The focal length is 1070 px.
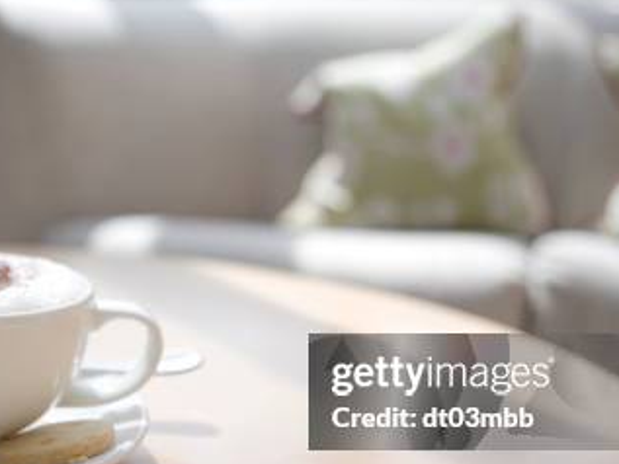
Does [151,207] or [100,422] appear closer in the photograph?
[100,422]

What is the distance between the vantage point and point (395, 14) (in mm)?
2205

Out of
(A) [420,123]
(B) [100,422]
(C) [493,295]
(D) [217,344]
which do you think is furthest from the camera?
(A) [420,123]

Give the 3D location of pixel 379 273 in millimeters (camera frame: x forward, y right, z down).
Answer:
(1600, 103, 62)

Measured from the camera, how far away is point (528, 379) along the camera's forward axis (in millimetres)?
637

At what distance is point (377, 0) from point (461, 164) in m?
0.48

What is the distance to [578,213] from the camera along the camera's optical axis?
6.98 ft

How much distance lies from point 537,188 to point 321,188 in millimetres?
445

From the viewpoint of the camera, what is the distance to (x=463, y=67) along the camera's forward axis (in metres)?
2.00

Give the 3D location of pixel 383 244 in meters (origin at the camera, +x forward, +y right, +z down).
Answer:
(1.73, 0.12, 0.02)

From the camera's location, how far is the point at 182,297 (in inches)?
37.9

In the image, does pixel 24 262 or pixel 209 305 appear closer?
pixel 24 262

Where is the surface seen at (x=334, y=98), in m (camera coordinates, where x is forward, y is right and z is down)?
(1.97, 0.04, -0.24)

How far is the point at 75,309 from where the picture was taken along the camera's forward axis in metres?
0.54

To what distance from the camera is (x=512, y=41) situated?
2062mm

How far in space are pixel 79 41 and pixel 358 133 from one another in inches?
20.9

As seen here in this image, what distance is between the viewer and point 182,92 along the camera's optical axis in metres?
2.02

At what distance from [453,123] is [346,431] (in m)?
1.38

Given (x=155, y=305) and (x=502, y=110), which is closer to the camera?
(x=155, y=305)

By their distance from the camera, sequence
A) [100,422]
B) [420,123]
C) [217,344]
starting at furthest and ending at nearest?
[420,123], [217,344], [100,422]

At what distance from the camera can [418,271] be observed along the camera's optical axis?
161 cm

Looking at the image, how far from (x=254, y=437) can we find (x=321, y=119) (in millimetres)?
1437

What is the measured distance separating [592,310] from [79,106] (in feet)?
3.08
